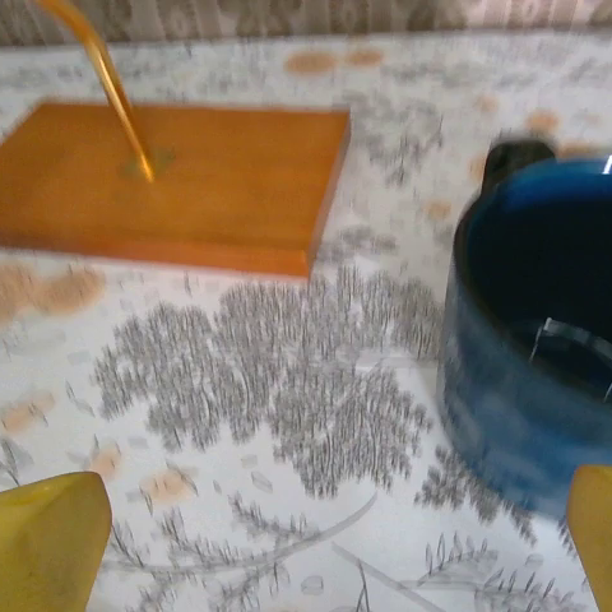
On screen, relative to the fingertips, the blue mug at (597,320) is higher.
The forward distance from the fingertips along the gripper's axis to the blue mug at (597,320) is 96 millimetres.
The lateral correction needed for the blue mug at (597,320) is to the right.
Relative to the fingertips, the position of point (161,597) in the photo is lower.
